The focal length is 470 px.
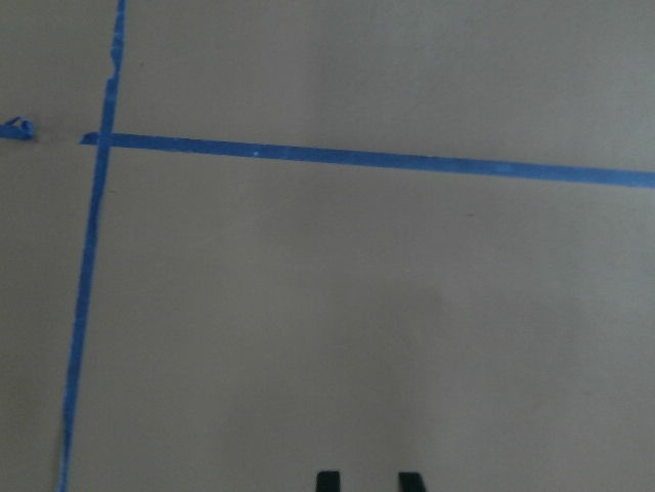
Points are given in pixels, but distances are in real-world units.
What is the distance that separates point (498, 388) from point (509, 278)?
0.071 meters

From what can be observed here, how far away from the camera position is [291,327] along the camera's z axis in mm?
317

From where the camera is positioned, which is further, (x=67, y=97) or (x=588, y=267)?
(x=67, y=97)

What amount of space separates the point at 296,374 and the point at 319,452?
52 mm

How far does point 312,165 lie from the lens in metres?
0.323

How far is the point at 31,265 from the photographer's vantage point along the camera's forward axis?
1.113ft

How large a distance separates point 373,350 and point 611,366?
0.149m

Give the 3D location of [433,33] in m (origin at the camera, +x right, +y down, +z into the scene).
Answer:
(0.071, -0.143, 0.321)

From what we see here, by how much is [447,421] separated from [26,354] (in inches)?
11.61

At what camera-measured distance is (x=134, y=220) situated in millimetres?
334

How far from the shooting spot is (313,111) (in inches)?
12.83

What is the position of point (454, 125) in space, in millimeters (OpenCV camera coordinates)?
(84, -79, 315)

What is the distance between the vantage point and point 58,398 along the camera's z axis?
13.00 inches

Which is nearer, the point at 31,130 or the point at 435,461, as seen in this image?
the point at 435,461

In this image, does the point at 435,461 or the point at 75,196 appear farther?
the point at 75,196

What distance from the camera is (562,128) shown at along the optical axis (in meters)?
0.308

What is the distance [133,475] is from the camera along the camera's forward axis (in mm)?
321

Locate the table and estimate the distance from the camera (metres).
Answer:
(358, 288), 0.314 metres
